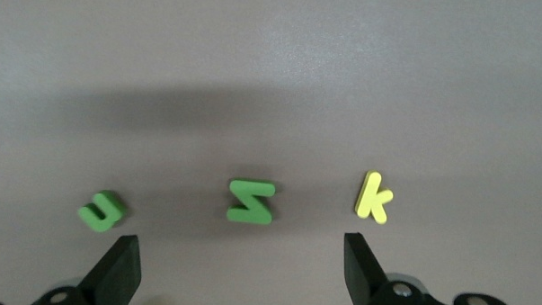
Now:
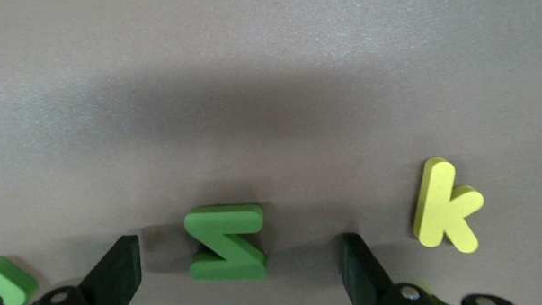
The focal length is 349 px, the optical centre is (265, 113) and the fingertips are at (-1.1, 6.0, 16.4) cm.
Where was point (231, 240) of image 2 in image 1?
[255, 199]
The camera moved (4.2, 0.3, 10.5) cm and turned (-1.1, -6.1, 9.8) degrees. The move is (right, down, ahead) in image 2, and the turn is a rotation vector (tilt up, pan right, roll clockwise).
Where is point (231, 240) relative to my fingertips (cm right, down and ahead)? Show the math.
Match in image 1: (255, 199)
Lens distortion: small
Without the rotation = (255, 199) rotated by (1.1, 6.1, -9.8) degrees = (306, 190)
Shift in x = 306 - 231 = 75 px
Pixels from centre = 306 - 265 = 41 px
Depth = (focal length · move right - pixels from centre · move ahead) / shift = (349 · 4.2 - 41 · 10.5) / 75 = (1465.8 - 430.5) / 75 = 1035.3 / 75 = 13.8 cm
Right of the camera = (x - centre x) · depth / focal length = (231 - 265) · 13.8 / 349 = -1.3 cm
Down from the camera = (y - centre y) · depth / focal length = (240 - 113) · 13.8 / 349 = 5.0 cm
Offset = (right, down, depth) - fingertips = (-1.3, 5.0, 13.8) - (-1.1, 6.0, 16.4) = (-0.2, -1.0, -2.6) cm
Between the fingers? maybe
